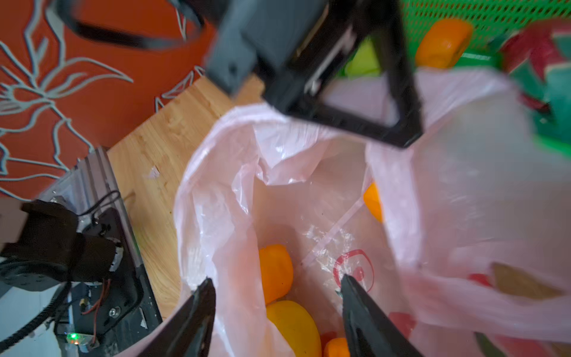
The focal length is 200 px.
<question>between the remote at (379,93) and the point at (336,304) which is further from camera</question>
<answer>can't see any remote</answer>
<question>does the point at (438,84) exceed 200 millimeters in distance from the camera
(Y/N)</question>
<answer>N</answer>
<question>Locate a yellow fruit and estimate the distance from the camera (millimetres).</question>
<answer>(293,327), 180 millimeters</answer>
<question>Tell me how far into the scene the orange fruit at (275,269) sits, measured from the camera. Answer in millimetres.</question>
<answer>211</answer>
